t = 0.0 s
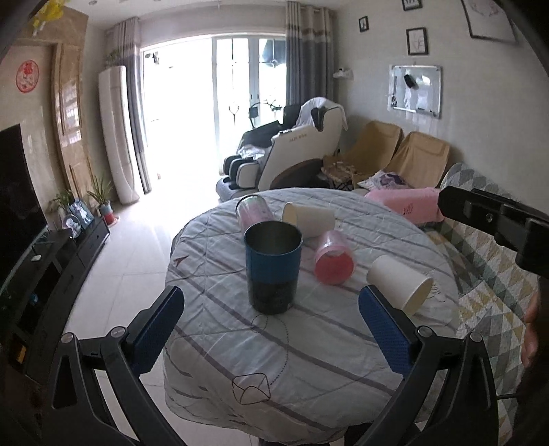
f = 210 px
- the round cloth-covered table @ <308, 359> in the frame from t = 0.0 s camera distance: 198 millimeters
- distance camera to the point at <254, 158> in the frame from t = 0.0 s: 1810 millimeters
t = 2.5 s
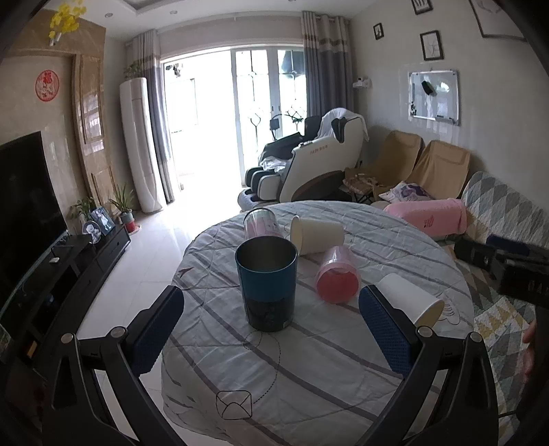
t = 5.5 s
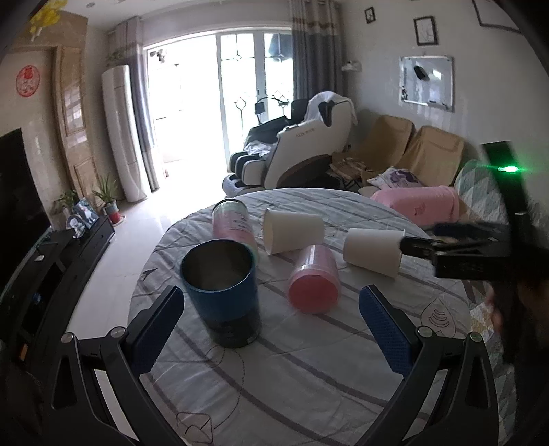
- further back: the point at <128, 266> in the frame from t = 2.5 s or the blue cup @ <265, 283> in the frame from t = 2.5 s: The point at <128, 266> in the frame from t = 2.5 s
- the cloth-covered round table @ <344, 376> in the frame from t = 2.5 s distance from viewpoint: 173 millimeters
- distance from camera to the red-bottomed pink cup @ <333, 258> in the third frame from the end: 284 millimeters
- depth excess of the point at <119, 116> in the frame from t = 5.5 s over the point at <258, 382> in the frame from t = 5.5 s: 1491 millimeters
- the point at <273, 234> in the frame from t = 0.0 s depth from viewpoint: 253 millimeters
